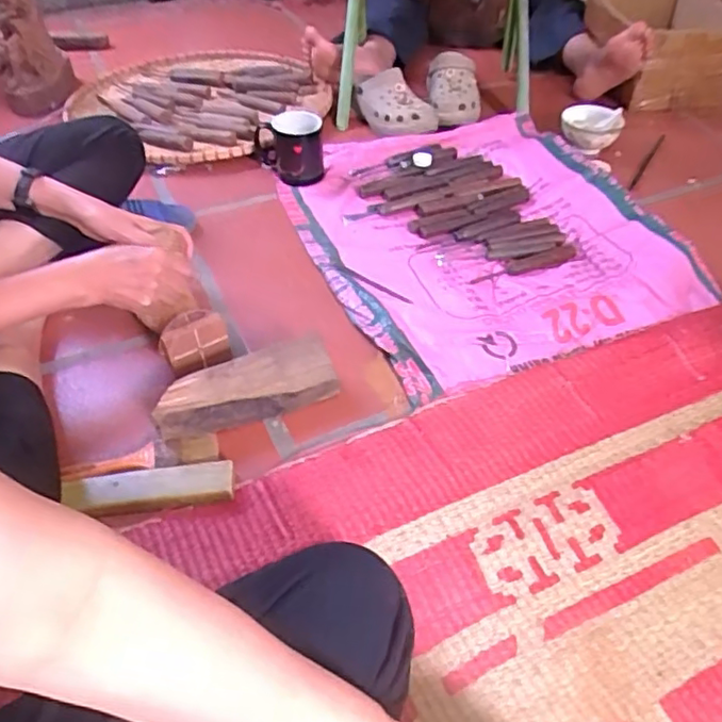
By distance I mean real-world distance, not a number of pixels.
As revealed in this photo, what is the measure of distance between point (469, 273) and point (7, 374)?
1.866 ft

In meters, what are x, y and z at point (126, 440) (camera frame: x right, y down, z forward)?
(-0.264, 0.090, 0.746)

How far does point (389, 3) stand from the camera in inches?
57.08

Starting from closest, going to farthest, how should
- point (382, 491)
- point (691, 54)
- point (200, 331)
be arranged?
point (382, 491)
point (200, 331)
point (691, 54)

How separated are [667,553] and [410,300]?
434mm

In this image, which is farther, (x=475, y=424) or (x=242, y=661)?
(x=475, y=424)

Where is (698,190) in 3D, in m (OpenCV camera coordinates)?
(0.554, -0.281, 1.031)

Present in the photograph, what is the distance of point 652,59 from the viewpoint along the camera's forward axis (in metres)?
1.148

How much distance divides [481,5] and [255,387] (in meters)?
1.062

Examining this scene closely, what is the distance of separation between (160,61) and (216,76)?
0.409 feet

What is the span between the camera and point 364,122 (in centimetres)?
119.4

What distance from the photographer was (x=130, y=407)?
2.532 feet

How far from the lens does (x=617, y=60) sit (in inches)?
45.67

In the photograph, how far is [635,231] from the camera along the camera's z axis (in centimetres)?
90.7

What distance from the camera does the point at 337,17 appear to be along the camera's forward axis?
1.558 meters

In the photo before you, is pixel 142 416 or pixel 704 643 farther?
pixel 142 416

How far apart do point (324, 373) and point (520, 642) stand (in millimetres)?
338

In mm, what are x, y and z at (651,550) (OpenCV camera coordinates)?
(274, 178, 598)

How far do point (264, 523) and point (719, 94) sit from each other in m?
1.146

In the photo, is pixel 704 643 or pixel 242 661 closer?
pixel 242 661

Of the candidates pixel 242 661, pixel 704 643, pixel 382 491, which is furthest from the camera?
pixel 382 491

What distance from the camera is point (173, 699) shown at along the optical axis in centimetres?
34.0

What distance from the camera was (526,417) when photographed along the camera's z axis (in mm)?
705
